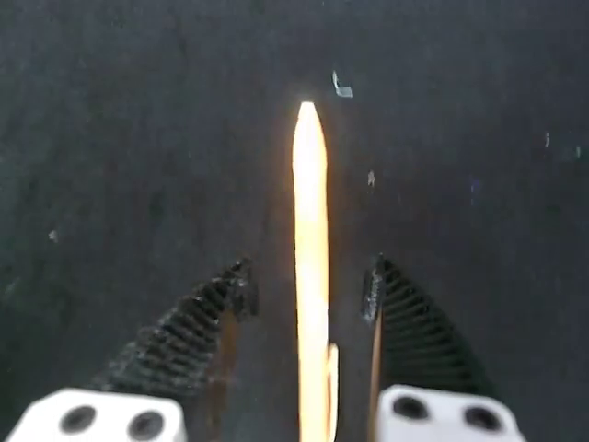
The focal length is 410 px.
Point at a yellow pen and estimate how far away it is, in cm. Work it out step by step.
Pixel: (310, 212)
Edges: (295, 272), (328, 271)
Size in the image = √((328 − 295)² + (272 − 271)²) = 33 px
Physical size ≈ 1.1 cm
Depth = focal length × physical size / size in the image = 410 × 1.1 / 33 = 13.7 cm
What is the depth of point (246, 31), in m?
0.128
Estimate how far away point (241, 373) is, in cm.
16.0
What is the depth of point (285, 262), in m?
0.149
